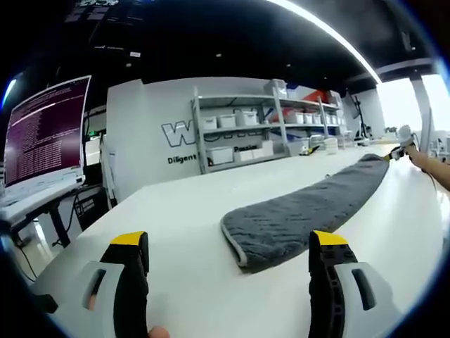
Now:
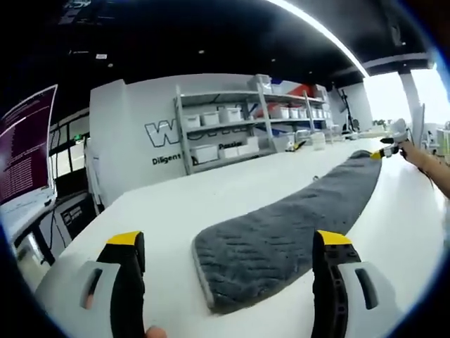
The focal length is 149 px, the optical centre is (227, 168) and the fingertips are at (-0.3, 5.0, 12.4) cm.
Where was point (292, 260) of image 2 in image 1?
[309, 229]
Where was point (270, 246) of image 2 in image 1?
[290, 221]
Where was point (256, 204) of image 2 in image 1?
[275, 194]
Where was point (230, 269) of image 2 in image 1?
[259, 236]
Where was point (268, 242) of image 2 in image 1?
[288, 218]
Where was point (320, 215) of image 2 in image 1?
[331, 200]
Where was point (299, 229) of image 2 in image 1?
[313, 210]
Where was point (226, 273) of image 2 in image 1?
[255, 239]
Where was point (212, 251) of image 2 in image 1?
[240, 225]
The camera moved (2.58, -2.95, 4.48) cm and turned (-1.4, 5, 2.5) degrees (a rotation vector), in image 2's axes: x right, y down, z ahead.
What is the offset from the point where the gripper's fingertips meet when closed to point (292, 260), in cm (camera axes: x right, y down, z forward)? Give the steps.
In image 1: (309, 229)
Lens distortion: too large to triangulate
Depth by eye ~ 13.3 cm
Right of the camera ~ 7.3 cm
Down from the camera ~ 10.4 cm
From the fingertips = (right, down, depth) - fingertips = (7.3, 10.4, 13.3) - (-0.3, 5.0, 12.4) = (7.6, 5.4, 0.9) cm
If I closed now, would that point be between the fingertips? no
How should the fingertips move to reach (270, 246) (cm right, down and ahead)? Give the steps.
In image 1: (290, 221)
Lens distortion: too large to triangulate
Depth by eye ~ 17.0 cm
Right of the camera ~ 5.6 cm
Down from the camera ~ 10.3 cm
From the fingertips = (right, down, depth) - fingertips = (5.6, 10.3, 17.0) - (-0.3, 5.0, 12.4) = (5.9, 5.3, 4.6) cm
If I closed now, would that point be between the fingertips? no
